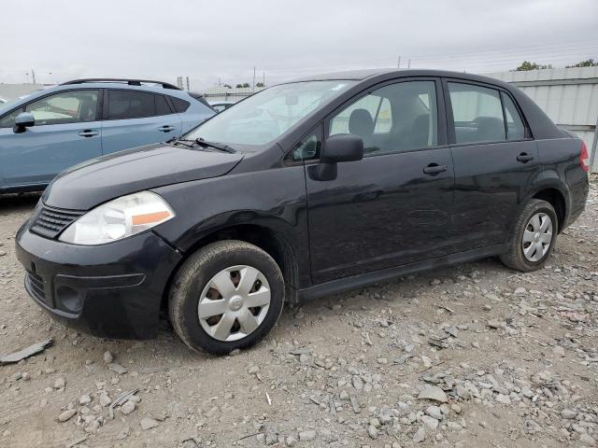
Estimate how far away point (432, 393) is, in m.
2.387
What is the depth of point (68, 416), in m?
2.229
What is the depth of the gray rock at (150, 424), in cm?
218.4
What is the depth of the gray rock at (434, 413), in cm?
225.8
